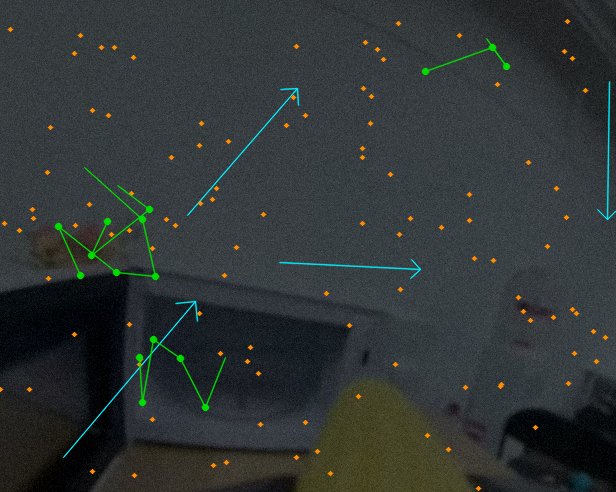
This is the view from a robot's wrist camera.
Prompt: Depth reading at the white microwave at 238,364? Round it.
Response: 0.6 metres

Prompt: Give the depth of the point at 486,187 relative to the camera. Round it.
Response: 1.5 metres

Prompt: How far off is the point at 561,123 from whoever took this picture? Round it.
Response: 1.6 metres

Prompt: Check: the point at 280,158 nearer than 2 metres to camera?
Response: yes

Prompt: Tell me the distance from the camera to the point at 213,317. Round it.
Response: 0.6 metres

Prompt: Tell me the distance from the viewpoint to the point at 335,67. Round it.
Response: 1.3 metres

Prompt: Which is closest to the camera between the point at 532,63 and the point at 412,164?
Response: the point at 412,164

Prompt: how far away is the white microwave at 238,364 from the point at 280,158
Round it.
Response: 0.8 metres

